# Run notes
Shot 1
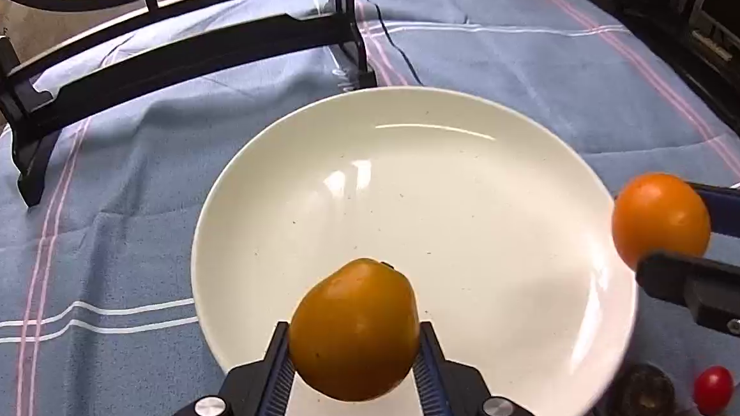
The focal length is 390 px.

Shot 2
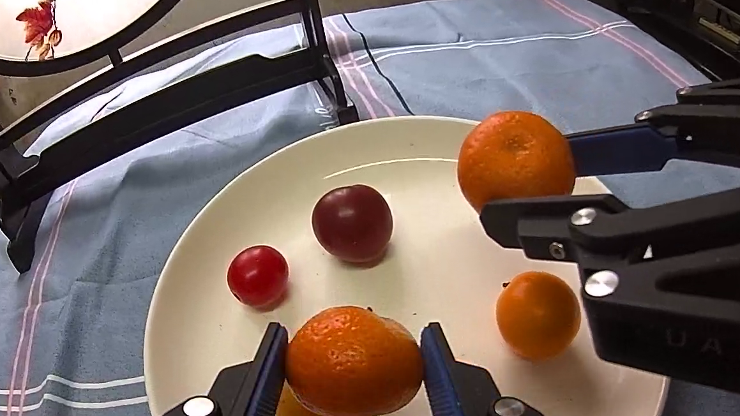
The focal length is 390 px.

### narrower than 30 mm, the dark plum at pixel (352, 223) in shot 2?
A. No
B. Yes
A

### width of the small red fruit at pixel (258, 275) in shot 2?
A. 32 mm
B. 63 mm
A

